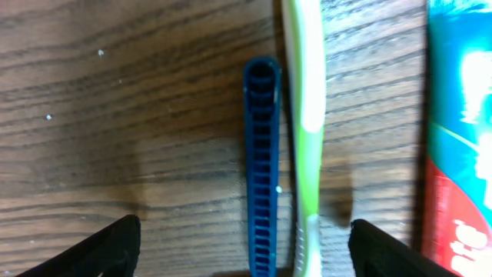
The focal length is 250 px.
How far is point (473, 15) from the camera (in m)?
0.07
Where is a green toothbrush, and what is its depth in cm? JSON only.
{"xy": [307, 115], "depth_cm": 7.8}
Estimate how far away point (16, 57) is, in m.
0.08
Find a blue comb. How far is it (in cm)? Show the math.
Location: (261, 162)
Opposite edges: (246, 166), (278, 166)
Span in the image = 278 − 246 = 32 px
True span ≈ 1.1 cm
Distance = focal length × true span ÷ span in the image = 250 × 1.1 ÷ 32 = 8.6 cm
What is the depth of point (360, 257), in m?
0.09
